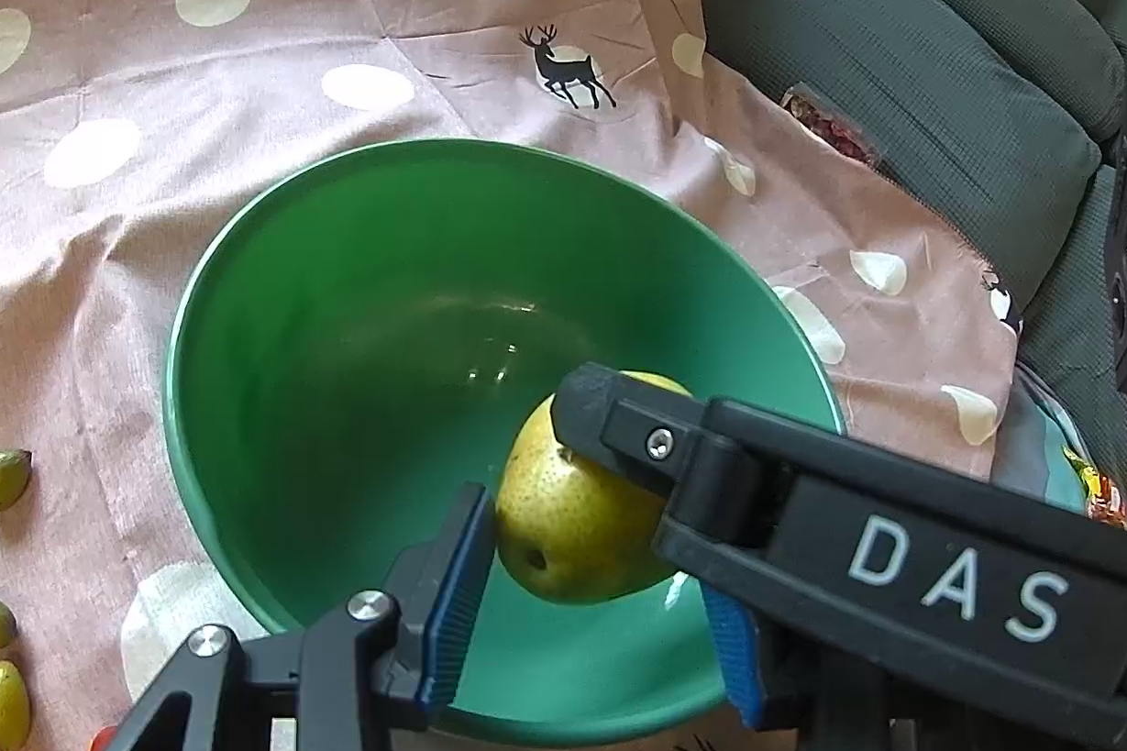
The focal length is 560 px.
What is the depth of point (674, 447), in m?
0.09
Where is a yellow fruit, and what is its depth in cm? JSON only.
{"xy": [578, 529], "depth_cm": 11.2}
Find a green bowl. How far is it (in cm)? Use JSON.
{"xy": [369, 335], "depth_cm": 20.7}
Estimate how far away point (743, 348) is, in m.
0.21
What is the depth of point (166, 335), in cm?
15.8
